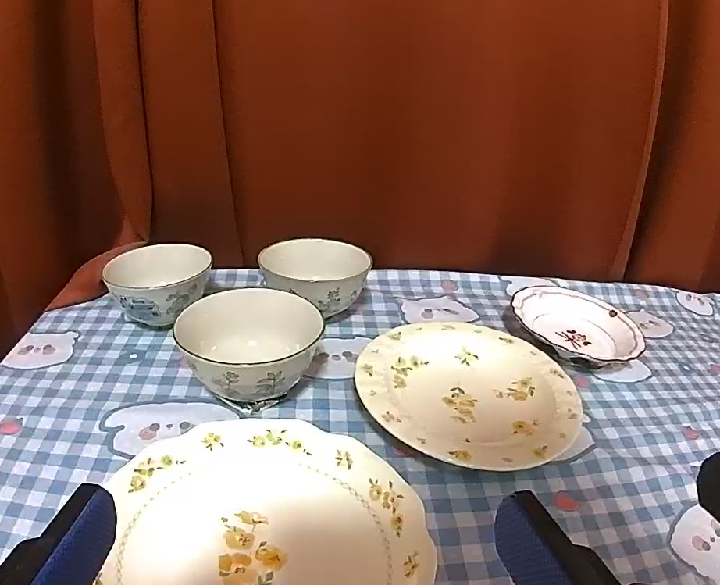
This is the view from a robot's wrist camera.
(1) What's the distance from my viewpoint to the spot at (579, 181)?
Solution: Approx. 63.8 centimeters
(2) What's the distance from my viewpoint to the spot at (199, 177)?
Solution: Approx. 58.9 centimeters
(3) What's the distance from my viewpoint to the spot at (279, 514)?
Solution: Approx. 28.2 centimeters
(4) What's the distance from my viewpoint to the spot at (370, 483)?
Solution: Approx. 28.7 centimeters
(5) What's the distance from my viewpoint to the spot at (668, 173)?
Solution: Approx. 64.4 centimeters
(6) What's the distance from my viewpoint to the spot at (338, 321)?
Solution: Approx. 56.8 centimeters
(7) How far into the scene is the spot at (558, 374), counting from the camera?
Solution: Approx. 43.3 centimeters
